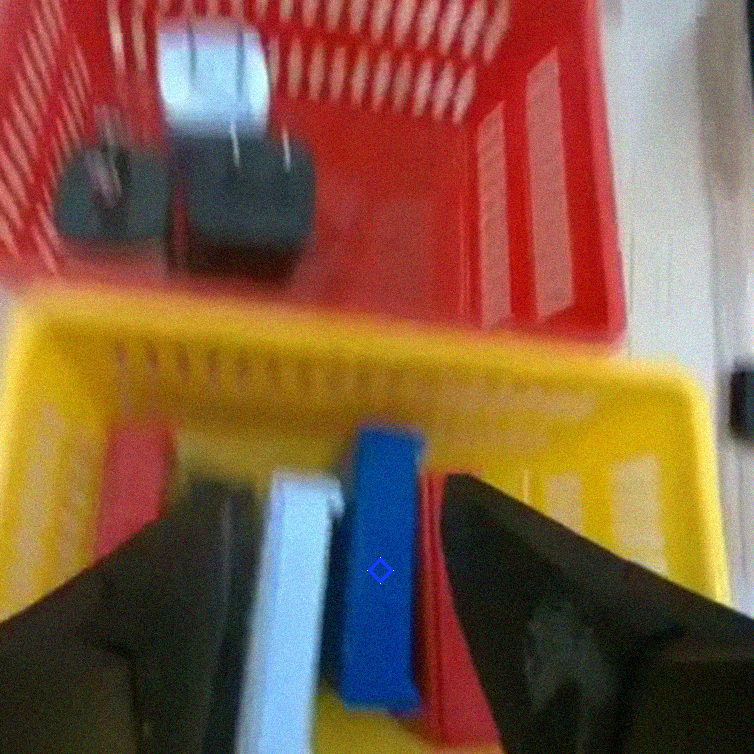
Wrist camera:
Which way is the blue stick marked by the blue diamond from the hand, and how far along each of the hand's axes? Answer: right: 1.1 cm, down: 3.3 cm, forward: 2.8 cm
